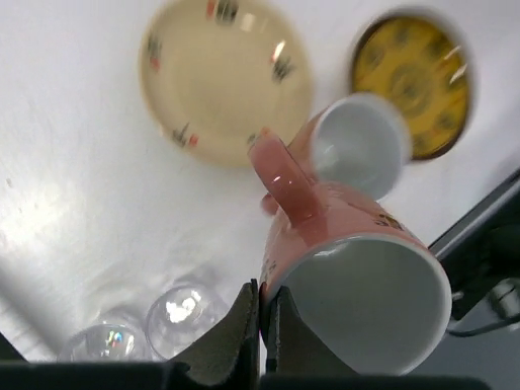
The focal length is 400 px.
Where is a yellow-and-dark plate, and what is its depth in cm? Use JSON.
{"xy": [407, 61], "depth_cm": 41.3}
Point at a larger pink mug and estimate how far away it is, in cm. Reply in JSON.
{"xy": [369, 288], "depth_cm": 17.2}
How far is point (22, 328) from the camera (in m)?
0.324
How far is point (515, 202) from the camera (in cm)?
47.0
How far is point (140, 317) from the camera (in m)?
0.353
